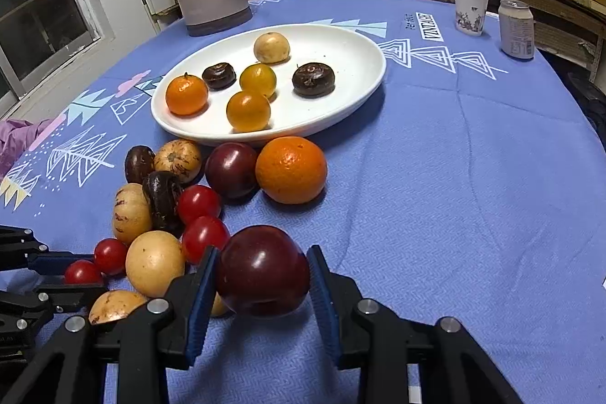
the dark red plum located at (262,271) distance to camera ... 10 cm
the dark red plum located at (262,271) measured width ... 4 cm
